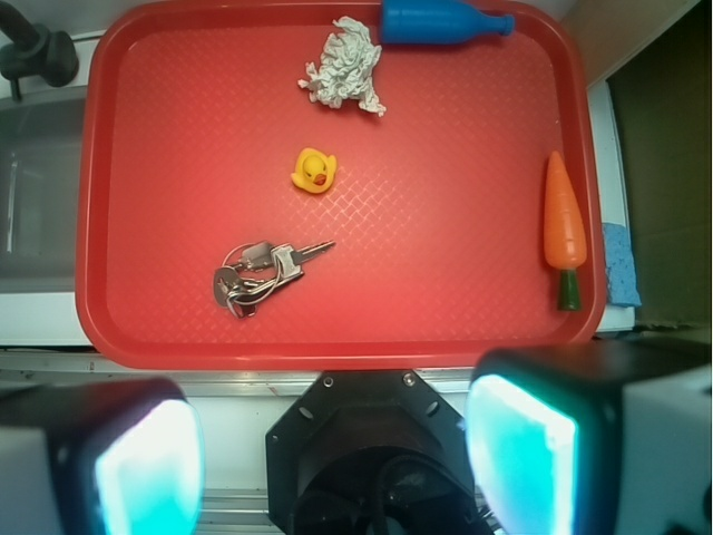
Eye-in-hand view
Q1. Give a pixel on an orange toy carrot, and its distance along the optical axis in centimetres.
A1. (565, 223), 27.2 centimeters

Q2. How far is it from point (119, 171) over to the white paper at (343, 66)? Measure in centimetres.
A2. 19.5

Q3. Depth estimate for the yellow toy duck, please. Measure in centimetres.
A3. 27.6

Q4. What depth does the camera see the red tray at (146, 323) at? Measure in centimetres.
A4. 28.0

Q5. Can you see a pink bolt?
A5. no

